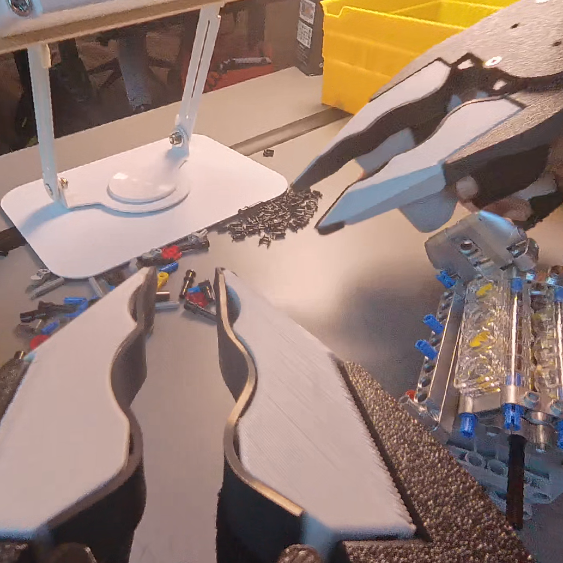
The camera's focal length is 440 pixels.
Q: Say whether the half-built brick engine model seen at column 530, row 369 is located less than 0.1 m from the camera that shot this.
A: no
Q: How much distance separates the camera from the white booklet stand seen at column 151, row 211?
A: about 36.3 cm
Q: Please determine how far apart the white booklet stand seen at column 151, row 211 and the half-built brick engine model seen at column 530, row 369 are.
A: about 28.4 cm
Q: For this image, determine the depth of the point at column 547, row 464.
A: about 19.2 cm
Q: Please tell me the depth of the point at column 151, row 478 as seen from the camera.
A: about 19.3 cm
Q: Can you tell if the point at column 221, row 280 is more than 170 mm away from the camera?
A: no
